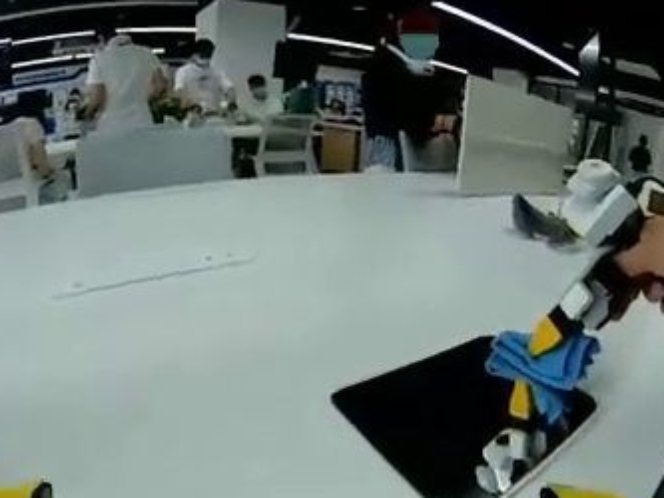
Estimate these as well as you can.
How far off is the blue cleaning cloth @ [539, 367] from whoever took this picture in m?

0.367 meters

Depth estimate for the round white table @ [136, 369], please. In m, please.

0.377 meters

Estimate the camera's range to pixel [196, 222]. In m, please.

0.874 meters

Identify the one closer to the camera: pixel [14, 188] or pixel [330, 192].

Pixel [330, 192]

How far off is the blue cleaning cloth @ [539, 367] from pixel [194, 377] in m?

0.337 meters

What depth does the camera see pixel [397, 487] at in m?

0.267 meters

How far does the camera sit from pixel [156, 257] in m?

0.667 meters

